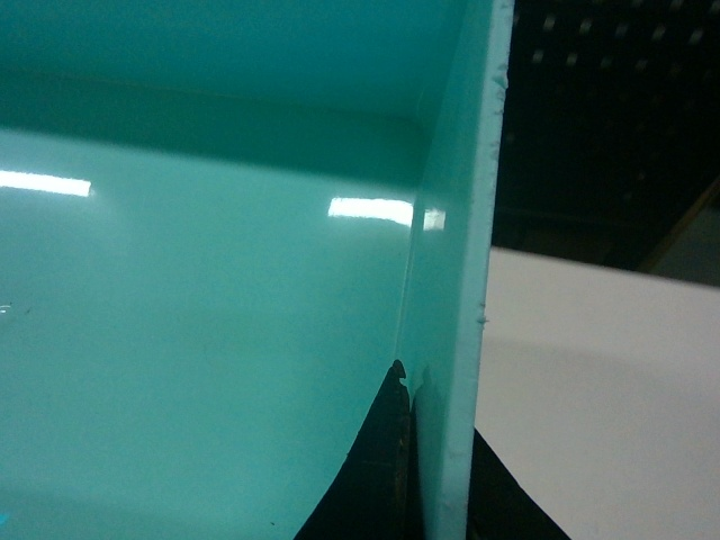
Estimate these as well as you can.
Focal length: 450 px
Query: I want to know how far the spot at (377, 458) is from the camera. Measure in mm.
Result: That's 71 millimeters.
Query: Please tell me the depth of the spot at (118, 449) as seen from the camera. Measure in mm.
Result: Looks like 160 millimeters.
Query: i need the depth for the spot at (521, 388)
Measure in mm.
Result: The spot at (521, 388) sits about 295 millimeters away.
Query: Depth of the spot at (362, 150) from the viewer? Measure in mm.
Result: About 181 millimeters from the camera.
Query: How far back from the lens is the spot at (287, 415)? Measure in mm.
Result: Close to 159 millimeters.
Query: What's the depth to the spot at (653, 77)? Measure in mm.
Result: The spot at (653, 77) sits about 511 millimeters away.
